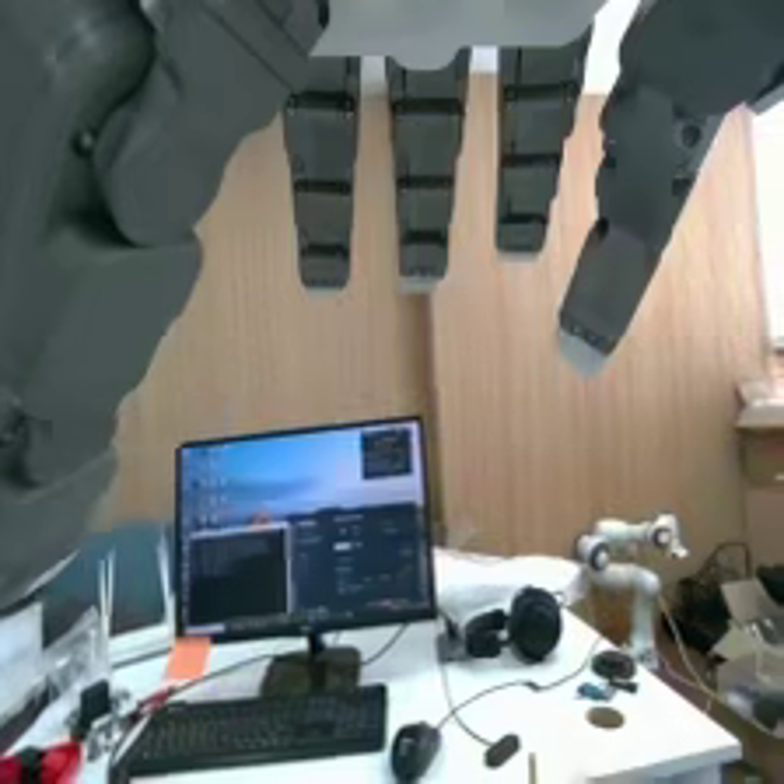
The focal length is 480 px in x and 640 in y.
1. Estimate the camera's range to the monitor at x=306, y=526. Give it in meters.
Approx. 1.015 meters.
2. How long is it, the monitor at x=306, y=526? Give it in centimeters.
Approx. 53.3 centimeters.
